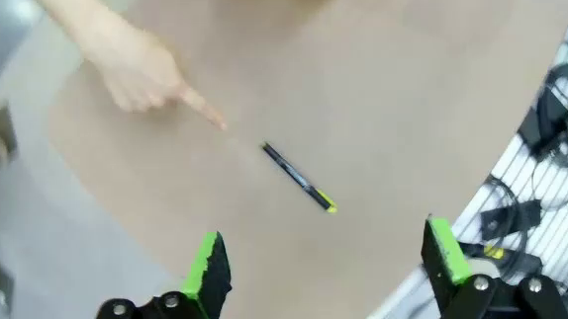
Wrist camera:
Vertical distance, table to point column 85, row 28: 16 cm.
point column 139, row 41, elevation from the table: 13 cm.
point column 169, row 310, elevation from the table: 39 cm.
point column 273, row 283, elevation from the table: 0 cm.
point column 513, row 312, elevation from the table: 40 cm.
